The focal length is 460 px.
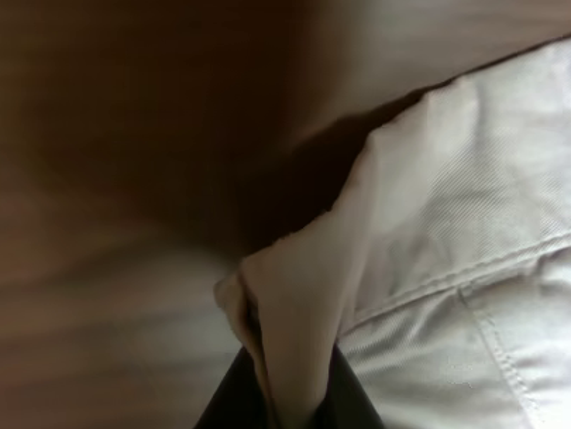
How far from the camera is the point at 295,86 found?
0.09m

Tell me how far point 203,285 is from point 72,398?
53 millimetres

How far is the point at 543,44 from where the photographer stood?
0.272 feet

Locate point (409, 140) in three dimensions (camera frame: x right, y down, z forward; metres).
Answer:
(0.025, -0.015, 0.090)

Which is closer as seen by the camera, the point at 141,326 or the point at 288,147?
the point at 288,147

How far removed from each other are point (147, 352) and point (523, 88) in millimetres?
104

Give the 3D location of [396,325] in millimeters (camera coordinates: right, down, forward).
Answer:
(26, 26, 108)

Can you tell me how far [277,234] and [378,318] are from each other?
3.2 cm

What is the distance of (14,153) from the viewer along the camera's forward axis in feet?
0.30

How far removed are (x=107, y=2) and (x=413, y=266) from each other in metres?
0.08

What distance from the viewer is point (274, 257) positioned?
9.7cm

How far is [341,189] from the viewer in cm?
9.4

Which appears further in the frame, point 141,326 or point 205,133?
point 141,326

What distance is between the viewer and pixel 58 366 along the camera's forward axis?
0.387 feet

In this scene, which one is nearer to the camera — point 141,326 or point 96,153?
point 96,153

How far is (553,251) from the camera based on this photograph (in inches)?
4.00

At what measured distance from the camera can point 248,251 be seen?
0.10 metres

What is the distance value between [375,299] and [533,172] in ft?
0.14

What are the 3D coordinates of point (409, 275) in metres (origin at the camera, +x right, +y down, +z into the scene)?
(0.028, 0.014, 0.103)

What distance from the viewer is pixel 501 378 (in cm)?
12.1

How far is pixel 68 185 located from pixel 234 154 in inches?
1.39
